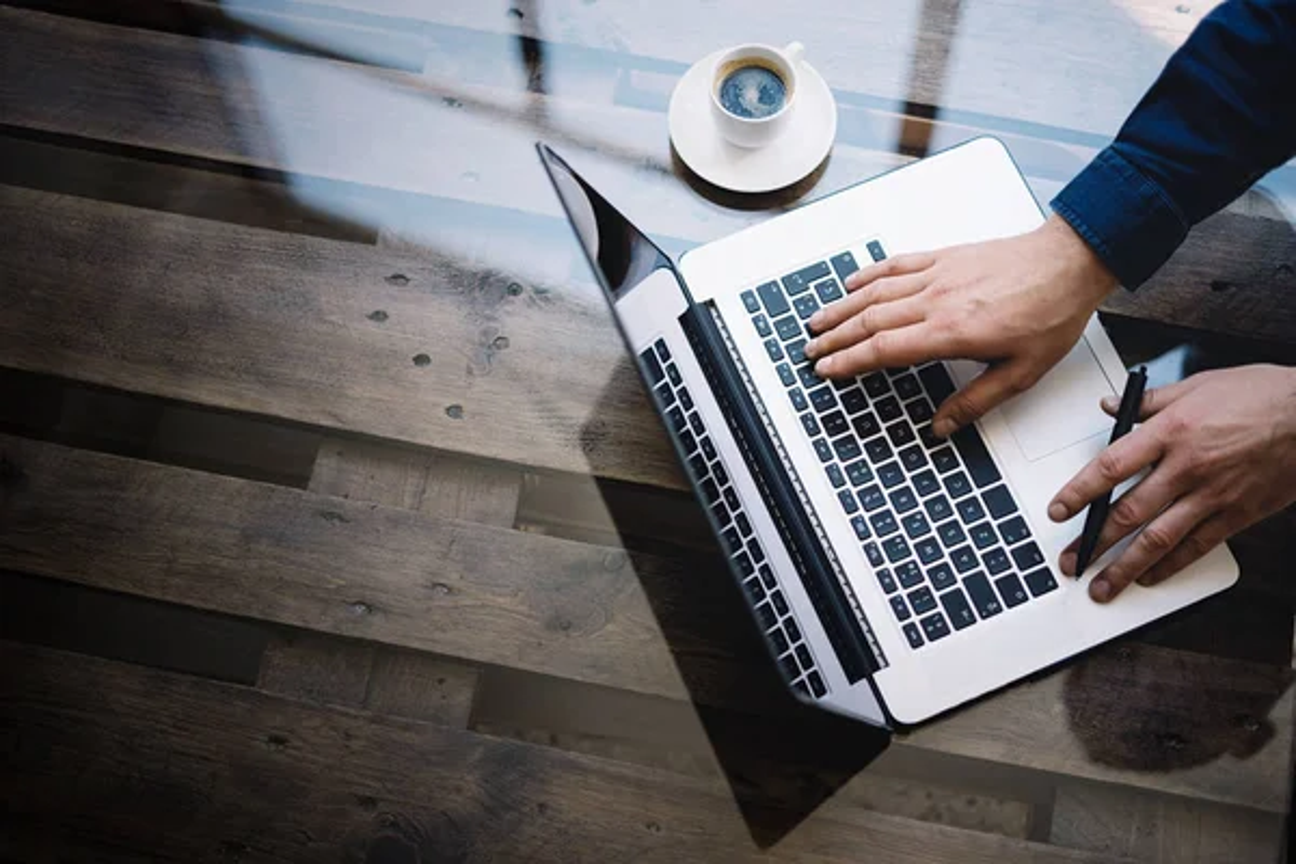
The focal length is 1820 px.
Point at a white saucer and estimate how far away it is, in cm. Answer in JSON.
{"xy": [744, 160], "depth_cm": 130.3}
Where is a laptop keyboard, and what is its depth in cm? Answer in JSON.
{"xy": [903, 474], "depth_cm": 121.8}
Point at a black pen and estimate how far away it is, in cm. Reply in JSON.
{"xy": [1117, 435], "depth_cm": 120.2}
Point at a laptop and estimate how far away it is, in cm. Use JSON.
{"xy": [862, 456], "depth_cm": 122.1}
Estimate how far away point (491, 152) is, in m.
1.343
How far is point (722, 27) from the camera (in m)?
1.353
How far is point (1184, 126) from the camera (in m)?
1.157
